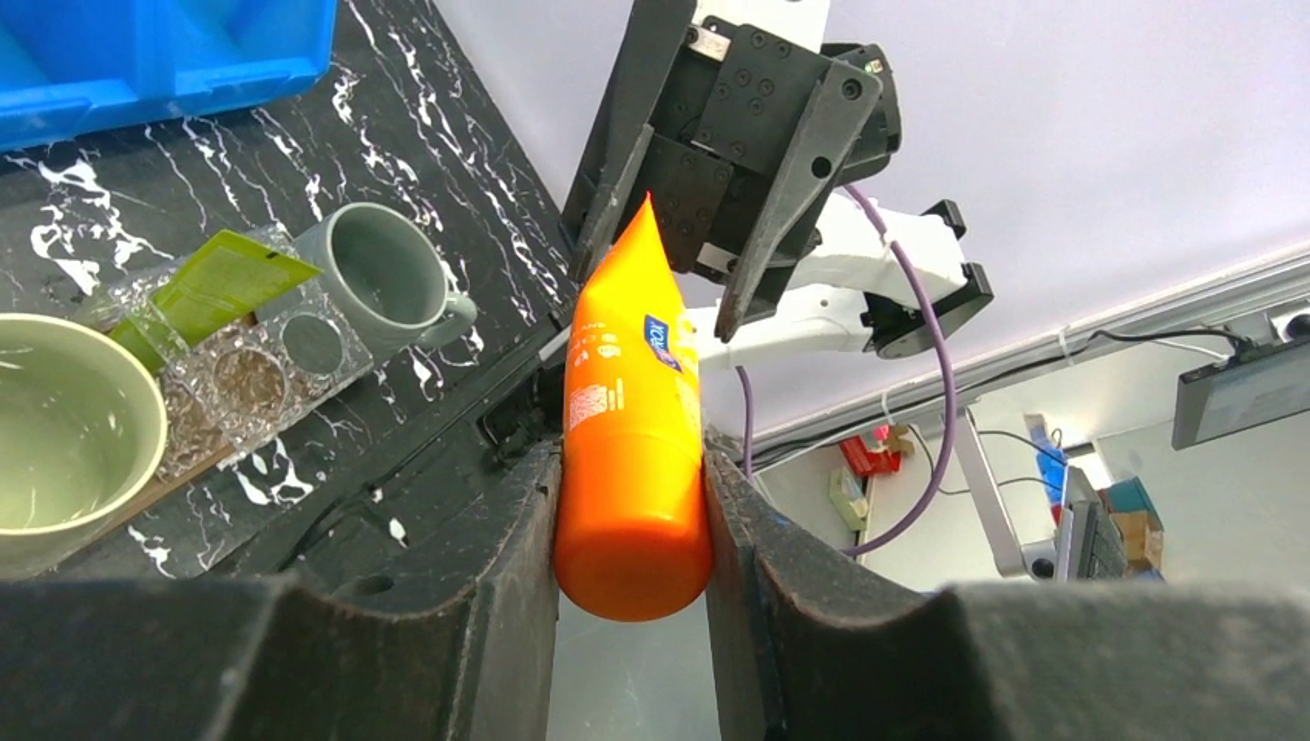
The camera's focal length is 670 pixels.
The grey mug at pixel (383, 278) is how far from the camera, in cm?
49.9 cm.
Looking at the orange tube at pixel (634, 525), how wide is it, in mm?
29 mm.
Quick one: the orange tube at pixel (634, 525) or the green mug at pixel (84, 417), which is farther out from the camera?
The green mug.
